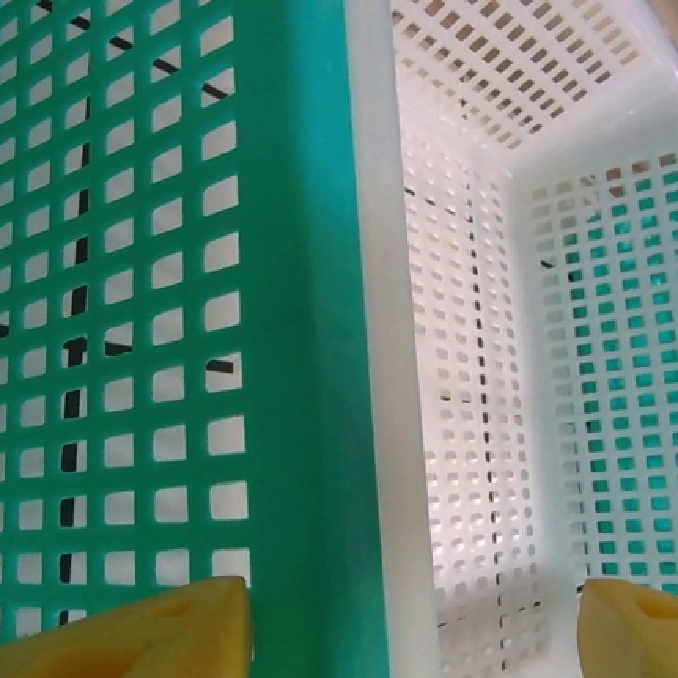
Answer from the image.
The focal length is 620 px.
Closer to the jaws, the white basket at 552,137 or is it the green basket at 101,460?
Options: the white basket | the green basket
the green basket
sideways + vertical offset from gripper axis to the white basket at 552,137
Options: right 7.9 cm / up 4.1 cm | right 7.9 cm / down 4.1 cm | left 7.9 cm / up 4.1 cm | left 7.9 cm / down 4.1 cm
right 7.9 cm / up 4.1 cm
